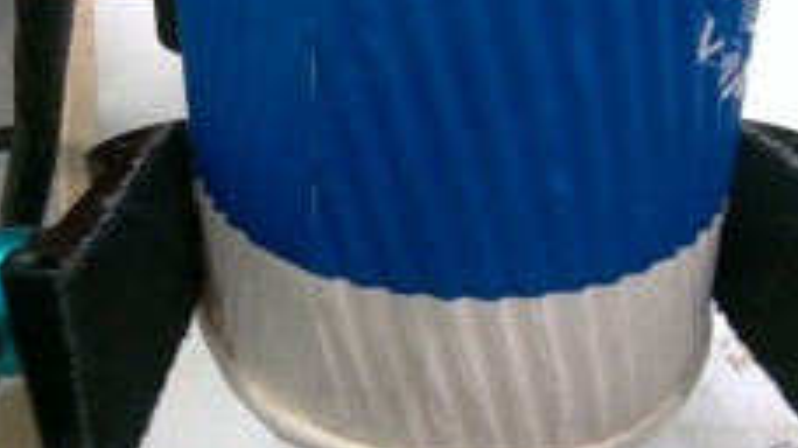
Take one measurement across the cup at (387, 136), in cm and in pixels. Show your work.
Actual size ~ 6.4 cm
Endpoints: (194, 136), (736, 136)
Size in pixels = 736 - 194 = 542 px
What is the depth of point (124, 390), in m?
0.082
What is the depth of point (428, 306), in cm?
8.2
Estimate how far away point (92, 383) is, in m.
0.075
